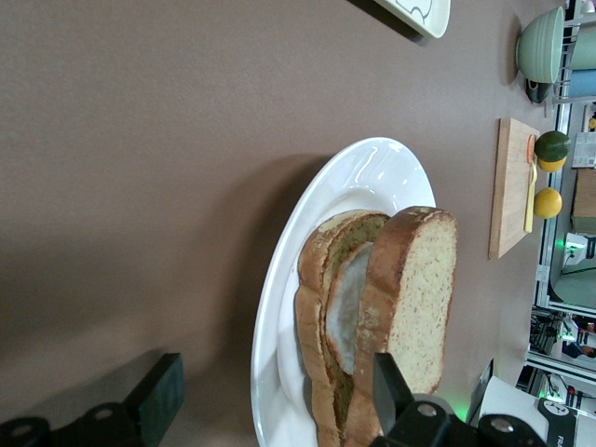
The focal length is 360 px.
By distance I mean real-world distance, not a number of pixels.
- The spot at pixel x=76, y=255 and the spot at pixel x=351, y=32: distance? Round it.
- 8 inches
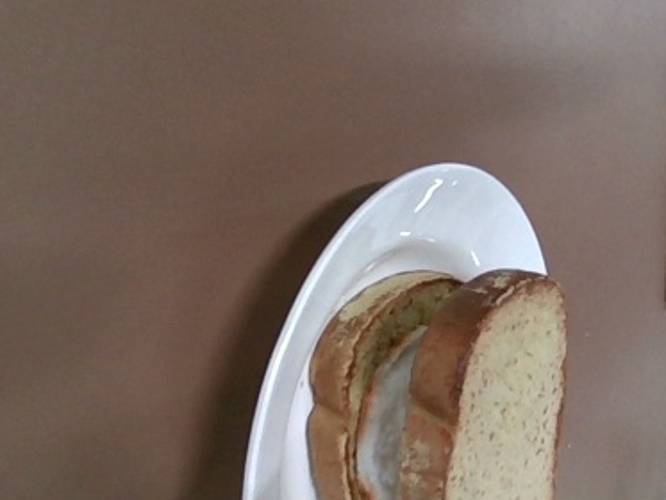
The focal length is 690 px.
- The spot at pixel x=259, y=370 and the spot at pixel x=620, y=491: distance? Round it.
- 20 inches
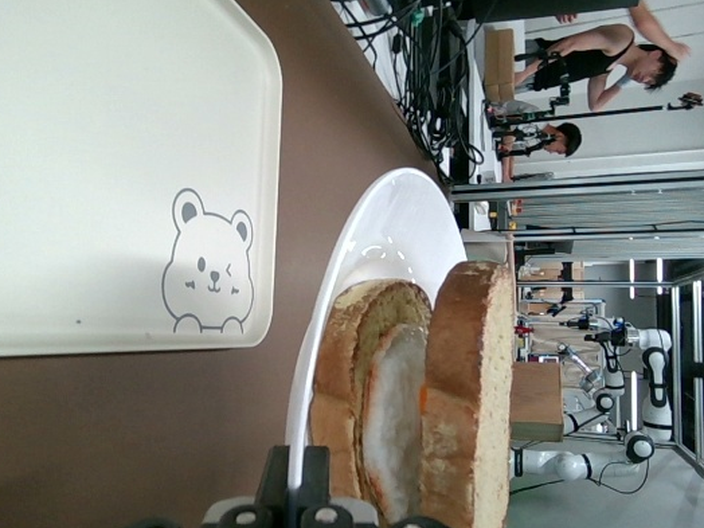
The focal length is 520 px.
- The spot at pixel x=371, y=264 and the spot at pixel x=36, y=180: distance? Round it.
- 7 inches
